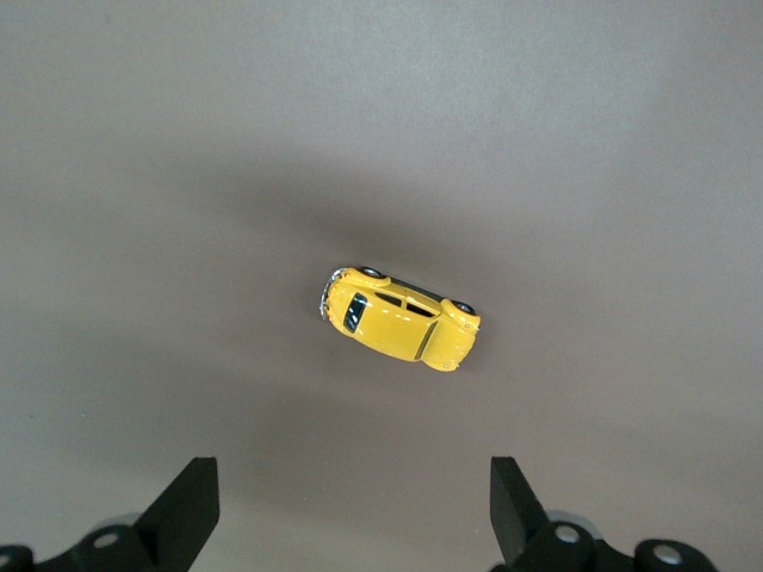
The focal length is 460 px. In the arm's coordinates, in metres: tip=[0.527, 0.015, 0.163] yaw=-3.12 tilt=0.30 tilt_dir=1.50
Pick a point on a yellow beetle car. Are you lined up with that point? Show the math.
Yellow beetle car: at (407, 322)
Where the gripper would land: (373, 312)
Offset right in the image ≈ 0.021 m
Offset up in the image ≈ -0.006 m
Image right, in the arm's axes = (cos(yaw), sin(yaw)) = (cos(-3.12), sin(-3.12)) = (-1.000, -0.022)
Image up, in the arm's axes = (-sin(yaw), cos(yaw)) = (0.022, -1.000)
Move = offset right · image right + offset up · image up = 0.021 · (-1.000, -0.022) + (-0.006) · (0.022, -1.000) = (-0.021, 0.006) m
Target = tip + move = (0.527, 0.015) + (-0.021, 0.006) = (0.506, 0.021) m
Length of the move = √((-0.021)² + 0.006²) = 0.022 m
Lined up (within 0.02 m)? 0.022 ≥ 0.02, so no
